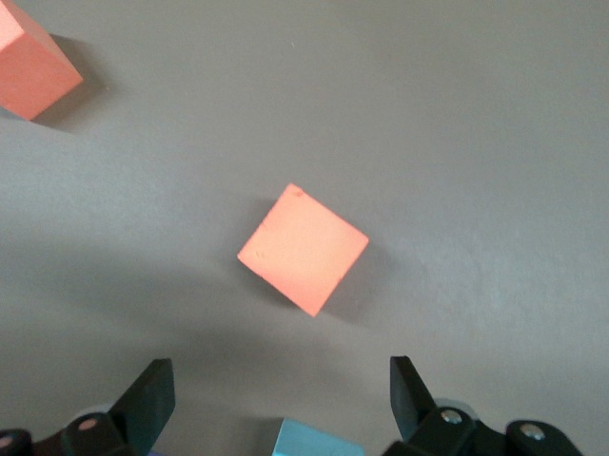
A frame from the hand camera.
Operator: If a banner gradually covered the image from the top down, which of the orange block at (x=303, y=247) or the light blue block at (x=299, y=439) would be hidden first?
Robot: the orange block
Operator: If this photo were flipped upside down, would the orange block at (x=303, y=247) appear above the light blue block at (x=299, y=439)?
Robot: no
